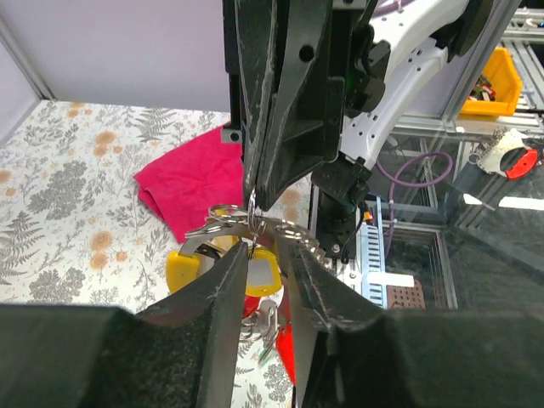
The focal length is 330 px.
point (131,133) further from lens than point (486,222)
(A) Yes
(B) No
(A)
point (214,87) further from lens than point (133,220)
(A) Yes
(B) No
(A)
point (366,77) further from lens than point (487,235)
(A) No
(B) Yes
(A)
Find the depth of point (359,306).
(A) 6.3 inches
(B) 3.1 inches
(B)
